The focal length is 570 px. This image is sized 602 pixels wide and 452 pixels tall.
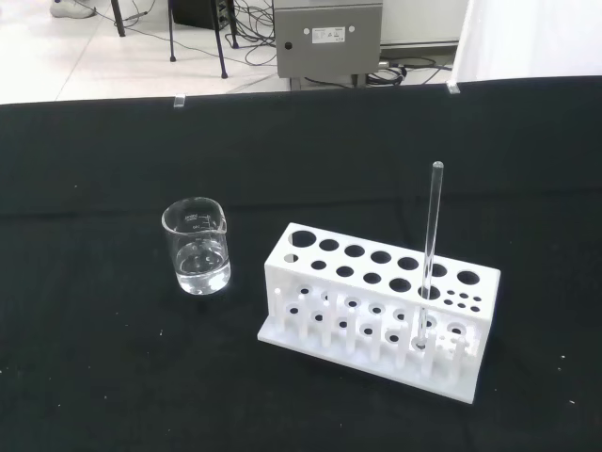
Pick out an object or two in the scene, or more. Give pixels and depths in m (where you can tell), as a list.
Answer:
- clear glass rod (432,240)
- small clear beaker (196,247)
- grey box (329,39): 2.485 m
- white test tube rack (376,305)

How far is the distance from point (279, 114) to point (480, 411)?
62.1 centimetres

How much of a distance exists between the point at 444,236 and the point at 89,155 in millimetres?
563

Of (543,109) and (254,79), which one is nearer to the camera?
(543,109)

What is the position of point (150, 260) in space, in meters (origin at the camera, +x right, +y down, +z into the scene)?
(-0.193, 0.042, 0.728)

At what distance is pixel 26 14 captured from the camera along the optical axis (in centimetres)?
346.3

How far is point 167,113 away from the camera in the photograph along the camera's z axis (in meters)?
1.01

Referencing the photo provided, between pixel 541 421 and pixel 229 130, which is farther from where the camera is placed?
pixel 229 130

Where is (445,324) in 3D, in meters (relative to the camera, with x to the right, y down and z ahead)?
(0.135, 0.093, 0.550)

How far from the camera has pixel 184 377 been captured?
595mm

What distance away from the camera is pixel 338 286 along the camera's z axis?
57.4cm

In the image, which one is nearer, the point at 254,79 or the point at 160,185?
the point at 160,185

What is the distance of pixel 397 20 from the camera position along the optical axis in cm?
283.2

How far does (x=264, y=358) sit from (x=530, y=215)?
1.359ft

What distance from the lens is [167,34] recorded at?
3178 mm

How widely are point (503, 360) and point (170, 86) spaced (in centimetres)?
240.7

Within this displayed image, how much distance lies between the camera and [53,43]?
3.12 m

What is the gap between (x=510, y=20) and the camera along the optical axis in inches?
54.70
